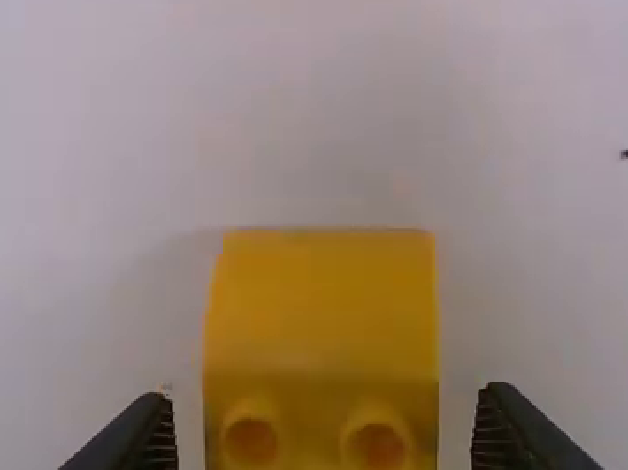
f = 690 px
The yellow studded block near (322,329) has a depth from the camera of 9.0 cm.
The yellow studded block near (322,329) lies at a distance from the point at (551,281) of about 3.9 cm.
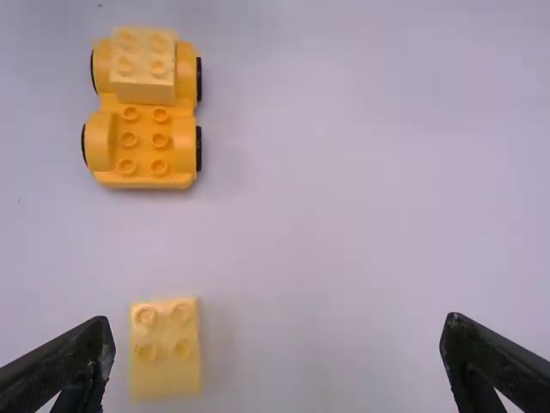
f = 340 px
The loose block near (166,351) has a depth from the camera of 15.8 cm.
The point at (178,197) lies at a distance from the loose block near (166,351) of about 8.6 cm.
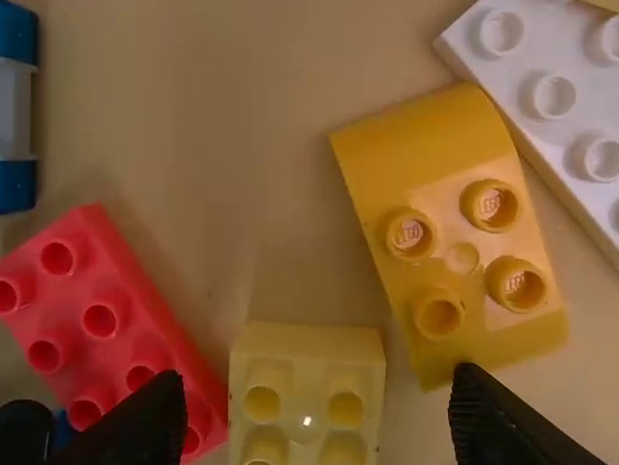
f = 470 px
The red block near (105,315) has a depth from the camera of 10.7 cm.
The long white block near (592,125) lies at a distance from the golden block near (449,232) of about 3.9 cm.
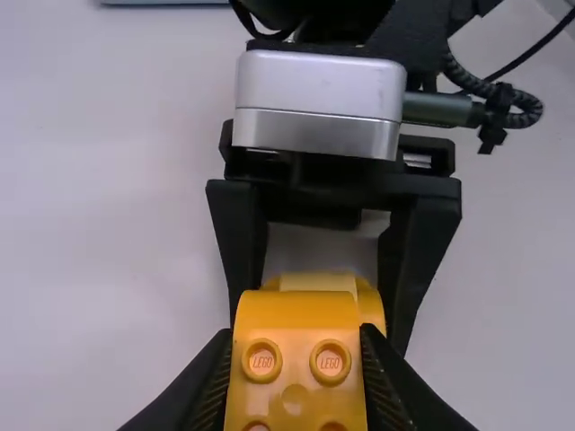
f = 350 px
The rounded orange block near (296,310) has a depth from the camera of 9.1 cm.
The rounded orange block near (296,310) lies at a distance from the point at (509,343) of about 13.6 cm.
